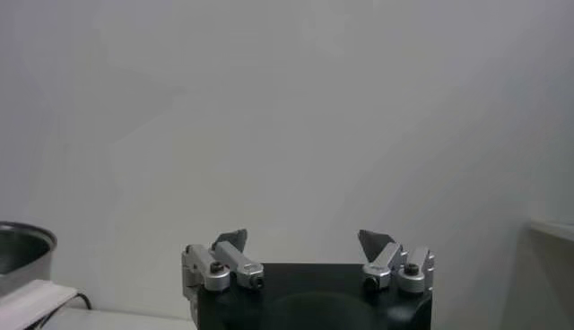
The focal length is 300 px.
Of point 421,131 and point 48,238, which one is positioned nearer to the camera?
point 48,238

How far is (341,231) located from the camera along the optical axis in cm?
57.3

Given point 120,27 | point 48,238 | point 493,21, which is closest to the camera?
point 48,238

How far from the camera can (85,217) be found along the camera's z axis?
60.2 cm

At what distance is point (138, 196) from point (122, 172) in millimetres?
59

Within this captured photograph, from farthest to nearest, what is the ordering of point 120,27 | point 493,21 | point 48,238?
1. point 120,27
2. point 493,21
3. point 48,238

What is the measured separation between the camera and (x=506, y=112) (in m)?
0.535

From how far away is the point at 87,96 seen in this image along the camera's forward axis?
0.595 meters

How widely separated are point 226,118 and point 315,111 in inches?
6.73

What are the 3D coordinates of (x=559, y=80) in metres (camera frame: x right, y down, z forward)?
(0.478, -0.157, 0.525)

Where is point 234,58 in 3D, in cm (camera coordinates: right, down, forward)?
(-10.6, -20.9, 56.4)

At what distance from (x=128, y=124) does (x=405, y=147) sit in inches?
21.39

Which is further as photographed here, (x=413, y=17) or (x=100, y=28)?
(x=100, y=28)

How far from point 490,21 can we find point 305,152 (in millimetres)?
402

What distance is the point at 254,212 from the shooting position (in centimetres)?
58.1

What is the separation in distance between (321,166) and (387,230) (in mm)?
176

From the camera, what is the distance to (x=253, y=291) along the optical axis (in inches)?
5.64

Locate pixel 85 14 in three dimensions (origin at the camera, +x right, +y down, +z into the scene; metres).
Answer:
(-0.405, -0.304, 0.583)

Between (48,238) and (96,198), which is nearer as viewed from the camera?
(48,238)

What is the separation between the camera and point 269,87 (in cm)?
56.0

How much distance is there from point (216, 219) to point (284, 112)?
0.815ft

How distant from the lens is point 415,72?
539mm

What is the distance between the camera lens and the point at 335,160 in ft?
1.846
